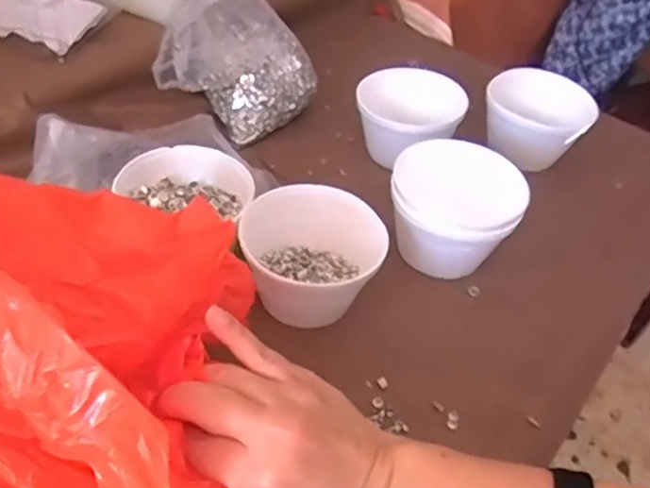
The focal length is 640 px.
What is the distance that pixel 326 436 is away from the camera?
1.194ft

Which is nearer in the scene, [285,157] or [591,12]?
[285,157]

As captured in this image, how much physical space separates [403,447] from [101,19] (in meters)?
0.64

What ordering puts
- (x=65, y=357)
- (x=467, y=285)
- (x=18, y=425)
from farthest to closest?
1. (x=467, y=285)
2. (x=18, y=425)
3. (x=65, y=357)

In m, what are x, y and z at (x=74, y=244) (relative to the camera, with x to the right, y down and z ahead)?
(-0.151, 0.000, 0.383)

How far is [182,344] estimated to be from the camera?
38.9 centimetres

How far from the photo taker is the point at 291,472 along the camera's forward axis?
13.77 inches

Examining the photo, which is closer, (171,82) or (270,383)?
(270,383)

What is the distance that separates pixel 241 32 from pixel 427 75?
245 mm

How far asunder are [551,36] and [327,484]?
54.38 inches

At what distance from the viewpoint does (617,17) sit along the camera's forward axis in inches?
53.75

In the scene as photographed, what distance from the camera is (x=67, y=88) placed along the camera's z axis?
688 mm

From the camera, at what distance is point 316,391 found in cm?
37.9

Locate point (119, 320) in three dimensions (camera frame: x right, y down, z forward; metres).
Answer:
(-0.119, 0.044, 0.369)

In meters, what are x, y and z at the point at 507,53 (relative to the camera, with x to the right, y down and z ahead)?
(0.339, -0.355, 1.203)

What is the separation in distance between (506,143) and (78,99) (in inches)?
19.53

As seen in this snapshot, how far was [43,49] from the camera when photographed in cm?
71.7

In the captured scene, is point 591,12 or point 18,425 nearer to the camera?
point 18,425

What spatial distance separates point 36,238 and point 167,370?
0.357 feet

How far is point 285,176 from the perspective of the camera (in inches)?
28.79

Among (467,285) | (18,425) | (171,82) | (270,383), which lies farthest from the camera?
(171,82)

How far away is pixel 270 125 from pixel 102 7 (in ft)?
0.82

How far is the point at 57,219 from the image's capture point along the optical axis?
388mm
